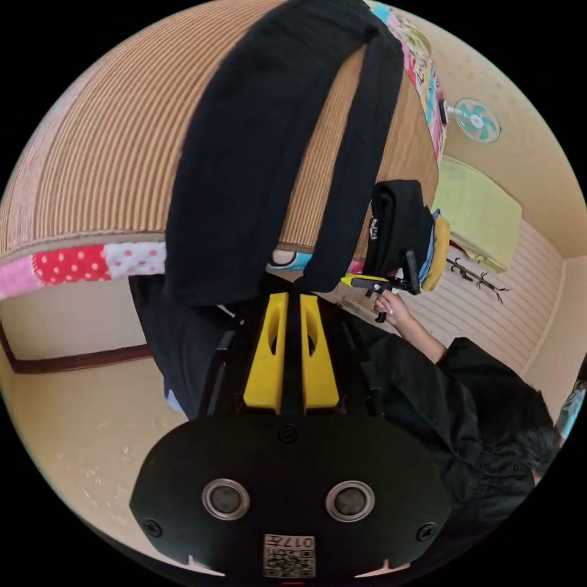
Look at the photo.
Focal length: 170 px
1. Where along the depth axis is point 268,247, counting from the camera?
About 19.6 centimetres
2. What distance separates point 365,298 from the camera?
About 217.9 centimetres
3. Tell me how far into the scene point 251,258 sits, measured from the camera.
About 19.1 centimetres
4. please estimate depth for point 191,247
About 14.1 centimetres
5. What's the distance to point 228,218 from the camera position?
About 14.6 centimetres
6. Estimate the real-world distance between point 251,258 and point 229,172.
About 9.5 centimetres
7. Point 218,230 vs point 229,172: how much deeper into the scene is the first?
About 2.6 centimetres
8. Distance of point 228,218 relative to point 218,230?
About 1.5 centimetres
